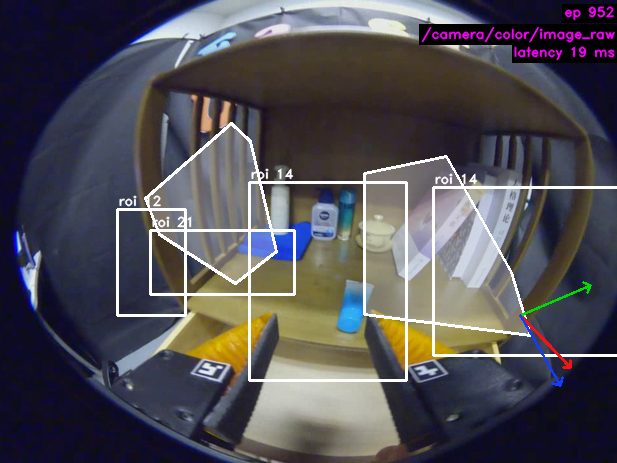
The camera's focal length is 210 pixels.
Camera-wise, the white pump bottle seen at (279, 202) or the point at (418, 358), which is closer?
point at (418, 358)

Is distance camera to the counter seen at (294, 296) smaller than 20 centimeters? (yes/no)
No

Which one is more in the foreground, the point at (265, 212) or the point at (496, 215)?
point at (496, 215)

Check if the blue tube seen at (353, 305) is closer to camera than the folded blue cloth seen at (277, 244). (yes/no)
Yes

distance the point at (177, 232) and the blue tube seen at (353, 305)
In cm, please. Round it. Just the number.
111

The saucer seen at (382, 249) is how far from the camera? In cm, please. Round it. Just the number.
44

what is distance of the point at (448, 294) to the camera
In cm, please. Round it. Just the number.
30

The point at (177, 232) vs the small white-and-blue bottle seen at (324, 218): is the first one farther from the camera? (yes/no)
Yes

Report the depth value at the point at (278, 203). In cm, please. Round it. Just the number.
47

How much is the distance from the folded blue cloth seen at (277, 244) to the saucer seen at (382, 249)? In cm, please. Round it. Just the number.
23

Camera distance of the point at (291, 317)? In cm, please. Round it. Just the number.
27

